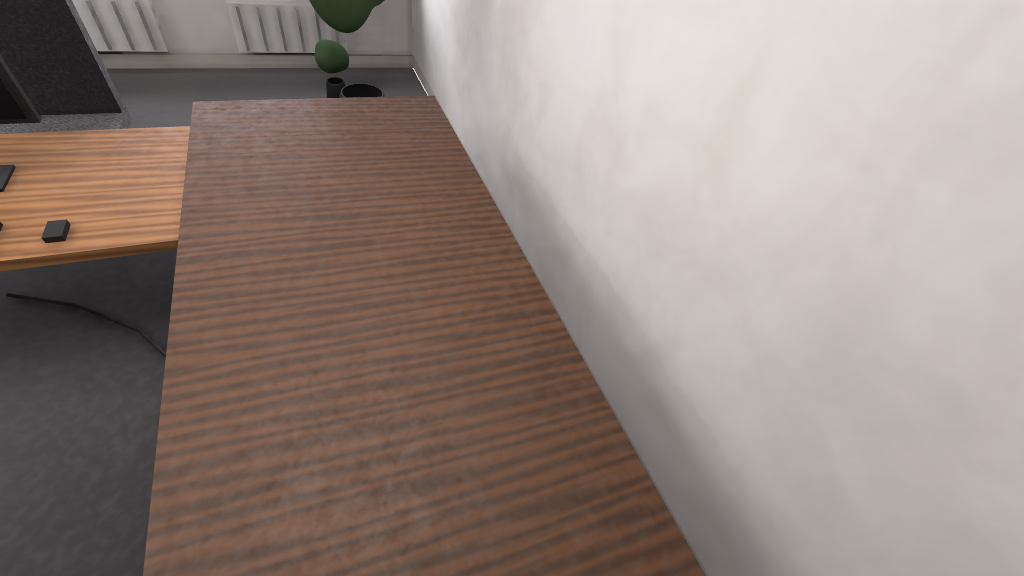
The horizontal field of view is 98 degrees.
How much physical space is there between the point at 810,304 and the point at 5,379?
326.8 centimetres

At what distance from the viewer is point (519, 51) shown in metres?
2.544

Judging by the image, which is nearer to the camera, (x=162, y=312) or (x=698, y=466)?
(x=698, y=466)

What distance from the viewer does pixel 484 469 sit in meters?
1.353

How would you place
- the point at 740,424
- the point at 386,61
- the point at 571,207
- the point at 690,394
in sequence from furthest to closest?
1. the point at 386,61
2. the point at 571,207
3. the point at 690,394
4. the point at 740,424

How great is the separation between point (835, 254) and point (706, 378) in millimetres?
663

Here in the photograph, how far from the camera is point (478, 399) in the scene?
4.941 ft

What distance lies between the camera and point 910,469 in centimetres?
107.5

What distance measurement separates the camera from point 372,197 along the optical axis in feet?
6.991

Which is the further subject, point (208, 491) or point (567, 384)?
point (567, 384)

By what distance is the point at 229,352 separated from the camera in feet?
4.861

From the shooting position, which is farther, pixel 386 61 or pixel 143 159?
pixel 386 61

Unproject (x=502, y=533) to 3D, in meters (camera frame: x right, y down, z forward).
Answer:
(-0.026, 0.683, 1.243)

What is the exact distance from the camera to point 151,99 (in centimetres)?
373.0

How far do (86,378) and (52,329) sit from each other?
0.396m

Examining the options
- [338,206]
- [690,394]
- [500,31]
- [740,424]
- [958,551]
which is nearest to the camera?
[958,551]

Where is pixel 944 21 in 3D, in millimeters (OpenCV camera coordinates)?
(849, -523, 877)

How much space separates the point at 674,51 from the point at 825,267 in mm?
863

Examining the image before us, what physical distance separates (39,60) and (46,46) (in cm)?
9.7

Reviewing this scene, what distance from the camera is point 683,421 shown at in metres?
1.809

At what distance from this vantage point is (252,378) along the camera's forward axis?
56.44 inches

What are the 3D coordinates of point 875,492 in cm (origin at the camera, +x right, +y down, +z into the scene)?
(94.4, 53.1, 116.1)

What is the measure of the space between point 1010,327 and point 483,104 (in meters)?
2.953
